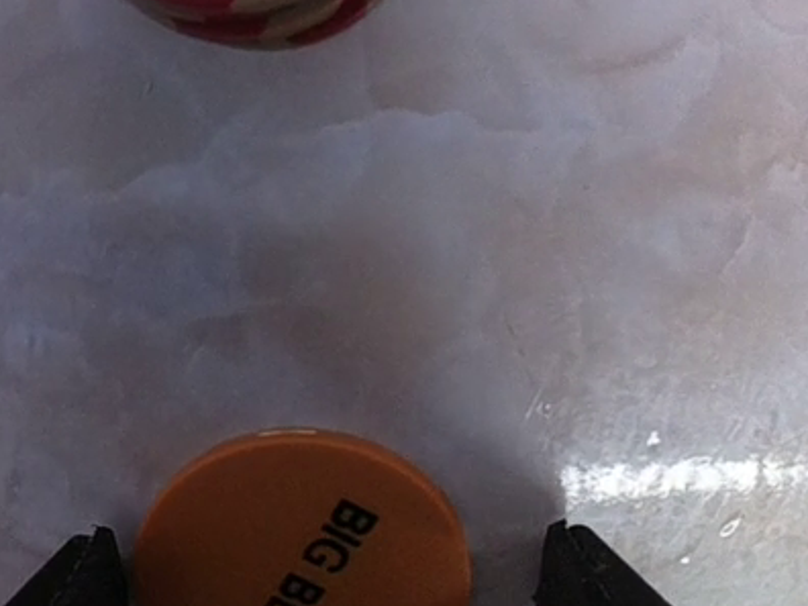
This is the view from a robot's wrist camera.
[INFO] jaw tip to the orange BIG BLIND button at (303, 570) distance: 4 mm
